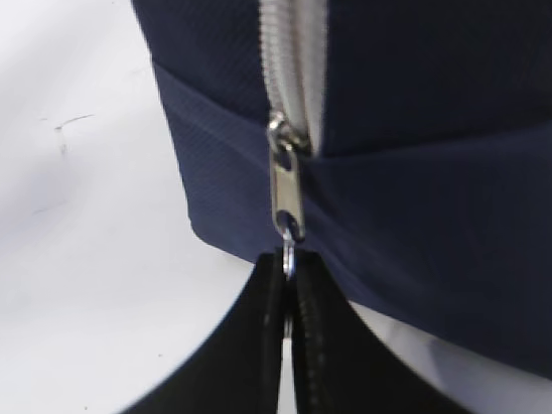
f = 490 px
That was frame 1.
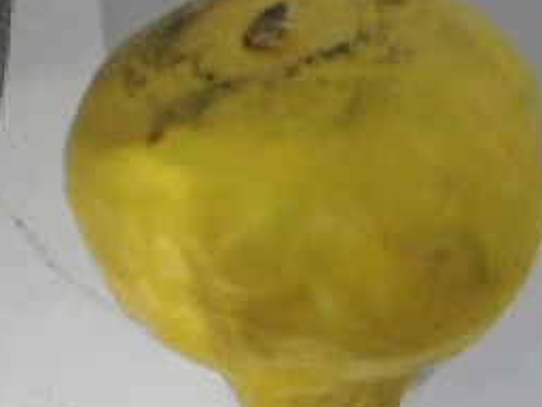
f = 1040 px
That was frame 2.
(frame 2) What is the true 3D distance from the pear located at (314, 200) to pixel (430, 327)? ~2.6 cm
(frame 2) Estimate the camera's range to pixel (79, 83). I'd say 20.2 cm.
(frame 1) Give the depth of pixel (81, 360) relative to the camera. 18.6 cm.
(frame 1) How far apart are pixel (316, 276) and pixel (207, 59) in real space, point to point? Best guess: 5.0 cm.
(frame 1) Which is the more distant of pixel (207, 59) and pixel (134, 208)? My answer is pixel (134, 208).
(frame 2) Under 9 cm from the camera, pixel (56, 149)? nope
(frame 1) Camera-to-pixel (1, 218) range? Estimated at 24.2 cm.
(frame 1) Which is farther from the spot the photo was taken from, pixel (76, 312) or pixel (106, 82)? The more distant is pixel (106, 82).
